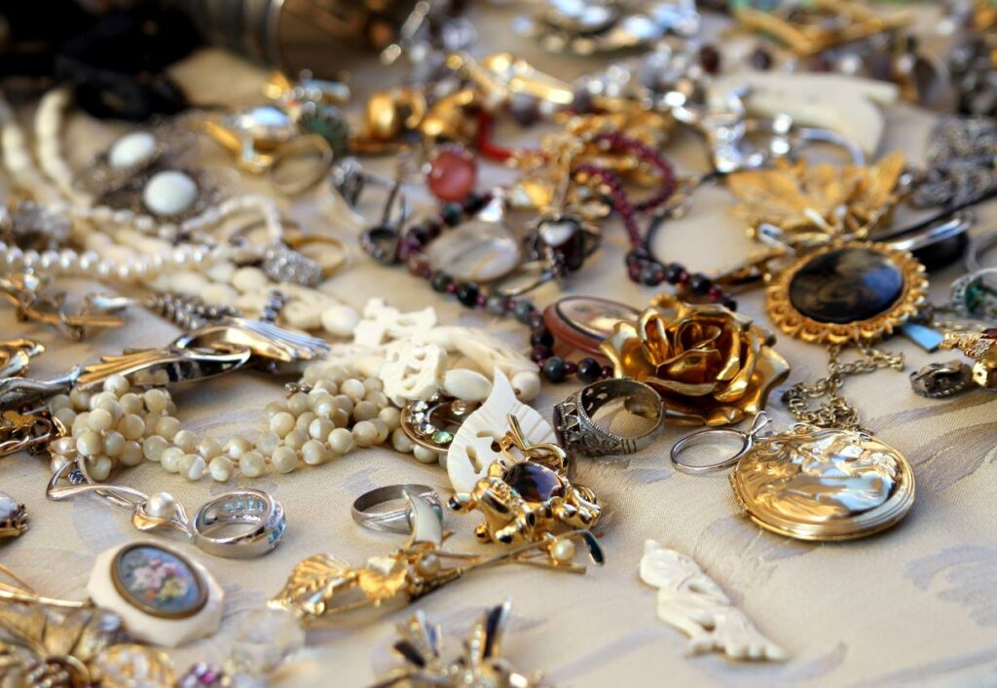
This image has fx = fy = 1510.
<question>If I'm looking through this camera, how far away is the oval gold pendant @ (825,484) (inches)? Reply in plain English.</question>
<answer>From the lens, the oval gold pendant @ (825,484) is about 11.9 in away.</answer>
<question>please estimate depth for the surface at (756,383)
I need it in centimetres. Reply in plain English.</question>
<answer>The distance from the camera to the surface at (756,383) is 33.2 cm.</answer>
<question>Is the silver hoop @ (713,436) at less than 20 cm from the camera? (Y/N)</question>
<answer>N</answer>
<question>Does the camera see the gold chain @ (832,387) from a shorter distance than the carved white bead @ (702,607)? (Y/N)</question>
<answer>N</answer>
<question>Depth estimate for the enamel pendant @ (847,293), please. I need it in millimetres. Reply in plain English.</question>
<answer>The camera sees the enamel pendant @ (847,293) at a depth of 358 mm.</answer>
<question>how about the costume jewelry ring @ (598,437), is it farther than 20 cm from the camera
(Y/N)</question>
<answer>Y</answer>
